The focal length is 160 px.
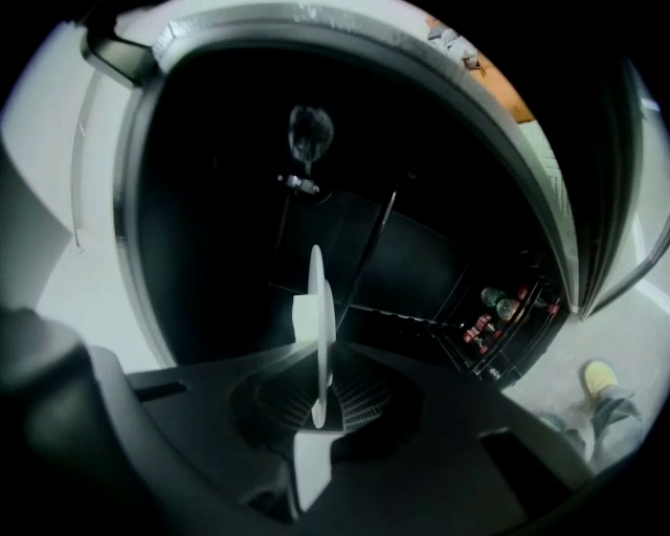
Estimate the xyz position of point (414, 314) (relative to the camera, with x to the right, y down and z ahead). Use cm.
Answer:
(21.3, 13.3, 39.3)

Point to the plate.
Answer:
[322, 314]

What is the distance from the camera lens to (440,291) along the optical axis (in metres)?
0.364

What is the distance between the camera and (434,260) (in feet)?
1.083

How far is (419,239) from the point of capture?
31.2cm

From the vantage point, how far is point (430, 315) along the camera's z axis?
394 mm

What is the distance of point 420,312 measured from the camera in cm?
39.0

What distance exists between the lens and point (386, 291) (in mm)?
363

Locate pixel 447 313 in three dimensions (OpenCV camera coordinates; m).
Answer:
(0.324, 0.139, 0.391)

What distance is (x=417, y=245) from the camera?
317 mm

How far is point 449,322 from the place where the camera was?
1.324 ft
